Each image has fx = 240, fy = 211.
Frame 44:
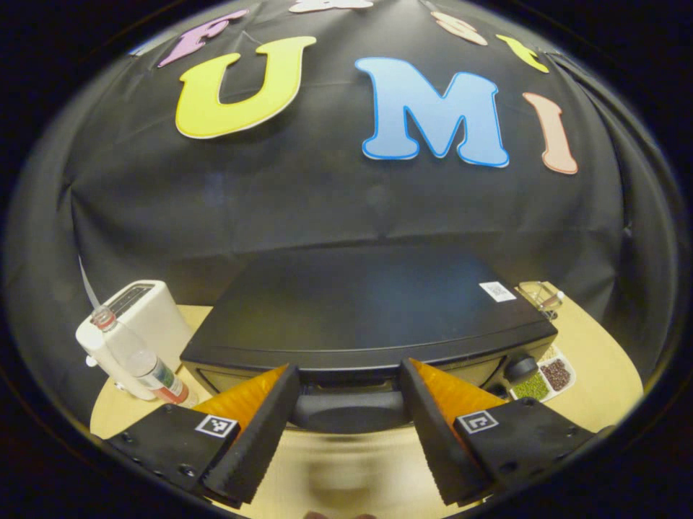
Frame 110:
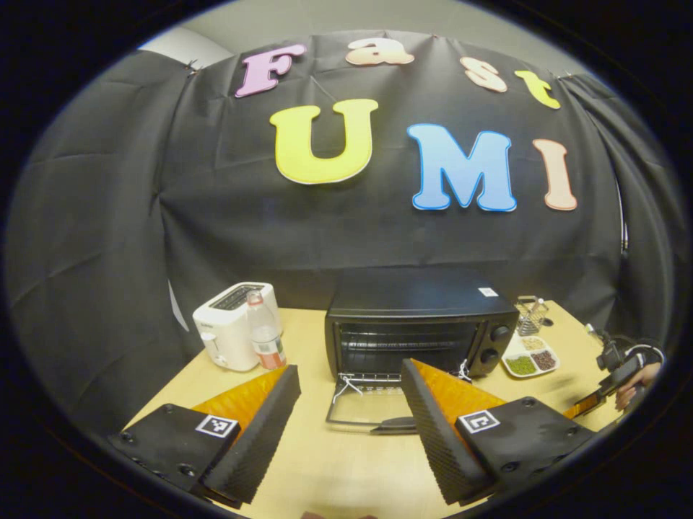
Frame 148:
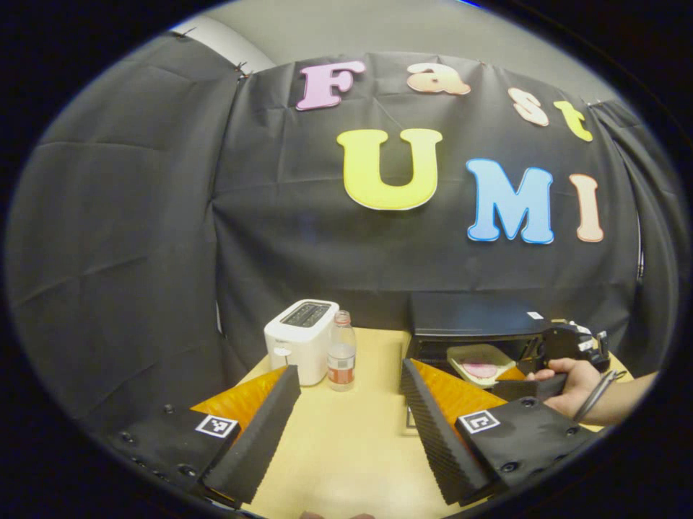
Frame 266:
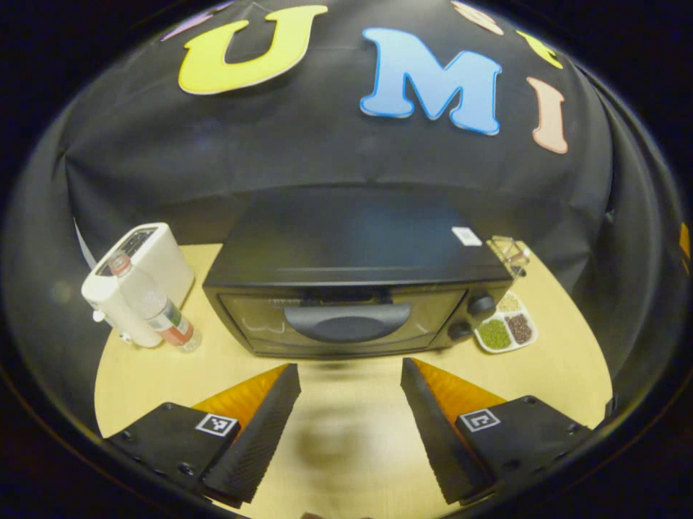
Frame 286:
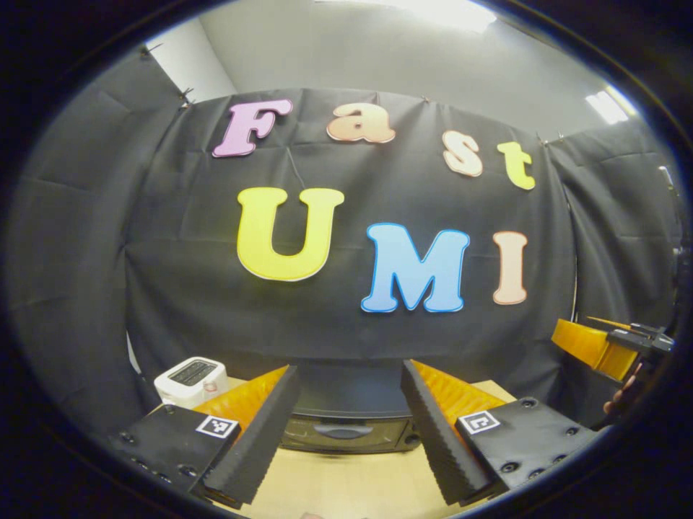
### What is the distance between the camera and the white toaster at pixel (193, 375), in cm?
42.3

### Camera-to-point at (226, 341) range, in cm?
72.1

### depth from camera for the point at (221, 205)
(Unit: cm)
72.6

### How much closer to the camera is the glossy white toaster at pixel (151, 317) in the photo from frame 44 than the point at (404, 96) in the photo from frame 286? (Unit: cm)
50.3

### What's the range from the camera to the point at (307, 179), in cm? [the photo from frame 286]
77.0

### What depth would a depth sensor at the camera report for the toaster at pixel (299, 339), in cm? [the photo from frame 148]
46.0

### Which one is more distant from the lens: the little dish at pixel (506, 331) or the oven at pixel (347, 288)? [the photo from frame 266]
little dish

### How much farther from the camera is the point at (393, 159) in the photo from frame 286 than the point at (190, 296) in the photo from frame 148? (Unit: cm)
10.2

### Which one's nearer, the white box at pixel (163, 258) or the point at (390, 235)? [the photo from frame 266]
point at (390, 235)

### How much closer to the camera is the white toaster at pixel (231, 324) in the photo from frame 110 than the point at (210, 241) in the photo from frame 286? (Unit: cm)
28.8

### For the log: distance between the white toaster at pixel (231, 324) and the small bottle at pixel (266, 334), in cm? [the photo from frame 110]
8.4

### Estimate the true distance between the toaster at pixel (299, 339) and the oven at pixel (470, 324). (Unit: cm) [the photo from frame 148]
36.7

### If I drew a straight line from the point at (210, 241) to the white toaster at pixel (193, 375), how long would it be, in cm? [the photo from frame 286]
51.1

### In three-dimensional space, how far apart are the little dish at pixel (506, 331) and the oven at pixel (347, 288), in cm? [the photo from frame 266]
37.8

